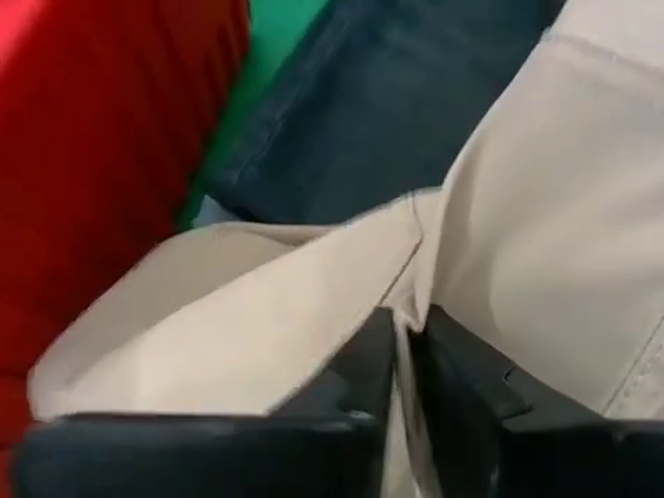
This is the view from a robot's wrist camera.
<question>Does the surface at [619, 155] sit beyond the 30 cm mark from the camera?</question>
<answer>no</answer>
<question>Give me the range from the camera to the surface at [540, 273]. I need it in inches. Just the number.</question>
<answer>6.5</answer>
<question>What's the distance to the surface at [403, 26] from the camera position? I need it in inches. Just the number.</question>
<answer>11.3</answer>
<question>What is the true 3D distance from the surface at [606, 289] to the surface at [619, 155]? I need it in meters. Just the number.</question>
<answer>0.056</answer>
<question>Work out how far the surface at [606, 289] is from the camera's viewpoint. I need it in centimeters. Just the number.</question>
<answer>16.1</answer>
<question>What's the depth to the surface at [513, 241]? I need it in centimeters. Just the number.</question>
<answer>16.8</answer>
